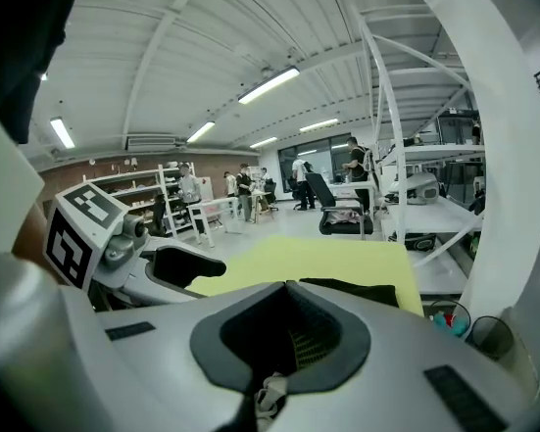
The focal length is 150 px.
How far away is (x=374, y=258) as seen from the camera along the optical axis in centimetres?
38.7

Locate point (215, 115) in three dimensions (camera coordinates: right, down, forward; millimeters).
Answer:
(-1363, -2378, 3037)

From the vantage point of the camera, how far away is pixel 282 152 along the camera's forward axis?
519.6 cm

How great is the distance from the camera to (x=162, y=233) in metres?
2.680

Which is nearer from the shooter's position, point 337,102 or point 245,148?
point 337,102

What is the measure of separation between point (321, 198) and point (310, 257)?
959mm

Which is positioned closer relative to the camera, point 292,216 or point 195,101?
point 195,101

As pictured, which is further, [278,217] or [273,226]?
[278,217]

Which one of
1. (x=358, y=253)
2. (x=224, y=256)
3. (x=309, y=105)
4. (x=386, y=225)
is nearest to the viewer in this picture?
(x=358, y=253)

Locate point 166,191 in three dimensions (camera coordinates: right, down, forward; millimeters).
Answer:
(-2809, -628, 3590)

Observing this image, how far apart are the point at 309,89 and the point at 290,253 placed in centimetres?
356.2

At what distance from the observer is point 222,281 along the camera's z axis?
0.451 m

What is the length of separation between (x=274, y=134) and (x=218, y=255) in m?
4.468

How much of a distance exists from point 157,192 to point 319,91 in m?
4.859

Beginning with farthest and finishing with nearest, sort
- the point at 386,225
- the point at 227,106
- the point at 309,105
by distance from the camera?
the point at 309,105 → the point at 227,106 → the point at 386,225

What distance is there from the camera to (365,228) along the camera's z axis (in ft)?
3.669

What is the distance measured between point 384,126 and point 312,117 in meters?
3.215

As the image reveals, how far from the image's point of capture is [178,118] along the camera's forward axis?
2.805 m

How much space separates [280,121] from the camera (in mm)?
4253

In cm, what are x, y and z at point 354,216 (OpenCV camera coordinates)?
(80.6, 1.5, 128.3)

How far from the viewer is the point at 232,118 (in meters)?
3.519

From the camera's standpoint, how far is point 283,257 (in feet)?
1.787

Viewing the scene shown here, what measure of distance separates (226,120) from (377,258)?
444.8cm
